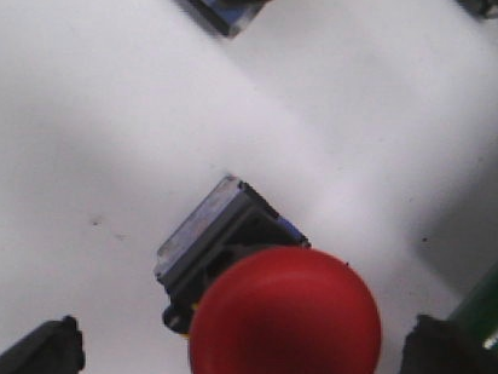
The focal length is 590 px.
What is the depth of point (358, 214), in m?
0.193
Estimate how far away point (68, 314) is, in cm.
18.1
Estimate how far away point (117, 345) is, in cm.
18.7
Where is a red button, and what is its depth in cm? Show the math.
Location: (285, 332)
Opposite edges: (190, 341), (380, 341)
Span in pixels = 380 − 190 = 190 px
Actual span ≈ 3.8 cm
Depth = focal length × actual span ÷ span in pixels = 590 × 3.8 ÷ 190 = 11.8 cm
